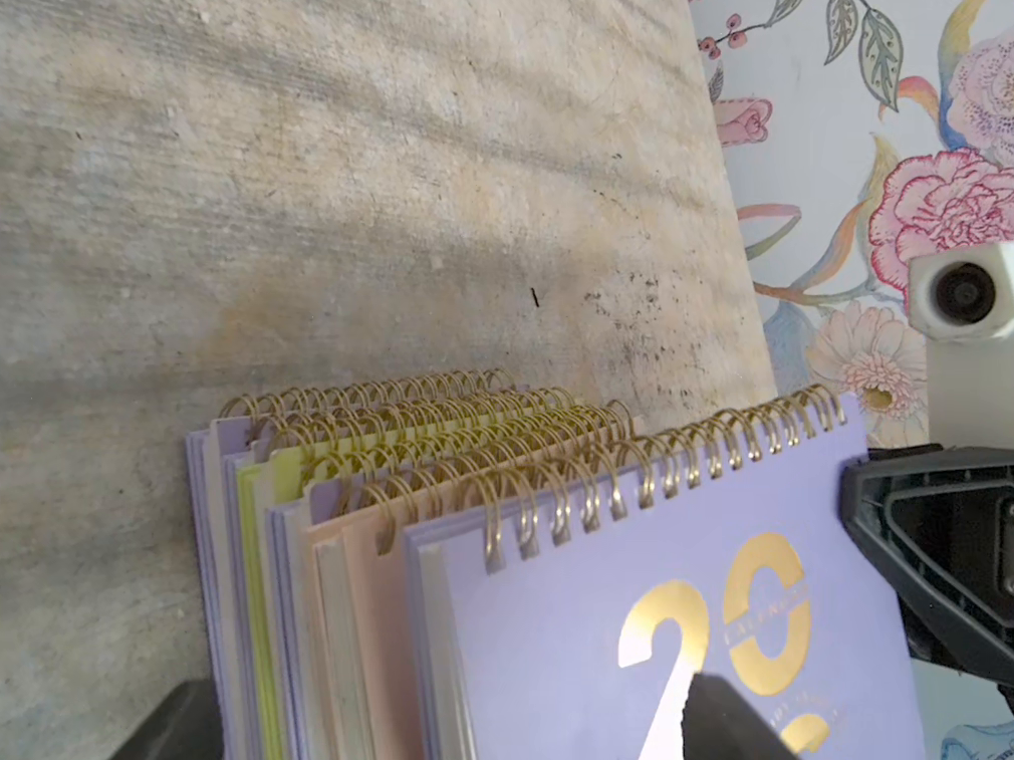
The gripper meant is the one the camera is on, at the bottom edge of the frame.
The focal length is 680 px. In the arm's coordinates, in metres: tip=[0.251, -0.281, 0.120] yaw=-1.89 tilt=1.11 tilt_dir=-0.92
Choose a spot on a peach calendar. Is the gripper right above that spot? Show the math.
Peach calendar: pixel (377, 636)
Where the gripper would land: (115, 673)
Offset right in the image ≈ 0.022 m
Offset up in the image ≈ 0.008 m
Image right, in the arm's axes = (cos(yaw), sin(yaw)) = (cos(-1.89), sin(-1.89)) = (-0.314, -0.949)
Image up, in the arm's axes = (-sin(yaw), cos(yaw)) = (0.949, -0.314)
Move = offset right · image right + offset up · image up = 0.022 · (-0.314, -0.949) + 0.008 · (0.949, -0.314) = (0.001, -0.023) m
Target = tip + move = (0.251, -0.281) + (0.001, -0.023) = (0.252, -0.304) m
Distance to move = √(0.001² + (-0.023)²) = 0.023 m
Lined up (within 0.02 m)? 0.023 ≥ 0.02, so no
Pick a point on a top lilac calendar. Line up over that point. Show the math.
Top lilac calendar: pixel (649, 583)
Where the gripper would land: (115, 673)
Offset right in the image ≈ 0.070 m
Offset up in the image ≈ 0.019 m
Image right, in the arm's axes = (cos(yaw), sin(yaw)) = (cos(-1.89), sin(-1.89)) = (-0.314, -0.949)
Image up, in the arm's axes = (-sin(yaw), cos(yaw)) = (0.949, -0.314)
Move = offset right · image right + offset up · image up = 0.070 · (-0.314, -0.949) + 0.019 · (0.949, -0.314) = (-0.004, -0.072) m
Target = tip + move = (0.251, -0.281) + (-0.004, -0.072) = (0.247, -0.353) m
Distance to move = √((-0.004)² + (-0.072)²) = 0.072 m
Lined up before moving (within 0.02 m)? 0.072 ≥ 0.02, so no
